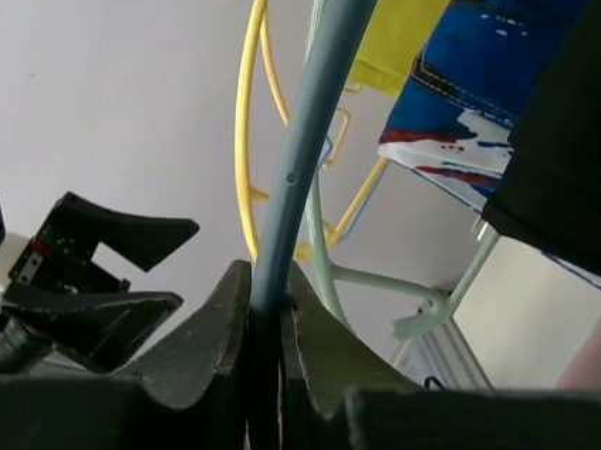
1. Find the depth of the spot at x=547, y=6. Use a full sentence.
The spot at x=547, y=6 appears at a camera distance of 10.7 inches.
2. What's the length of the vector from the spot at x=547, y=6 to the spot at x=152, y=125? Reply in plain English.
Straight-line distance, the spot at x=547, y=6 to the spot at x=152, y=125: 21.1 inches.
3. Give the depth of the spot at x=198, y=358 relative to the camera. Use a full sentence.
The camera is separated from the spot at x=198, y=358 by 3.3 inches.
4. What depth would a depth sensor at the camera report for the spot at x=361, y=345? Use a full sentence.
From where the picture was taken, the spot at x=361, y=345 is about 3.5 inches away.
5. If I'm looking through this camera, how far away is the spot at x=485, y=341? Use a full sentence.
In this image, the depth of the spot at x=485, y=341 is roughly 29.1 inches.
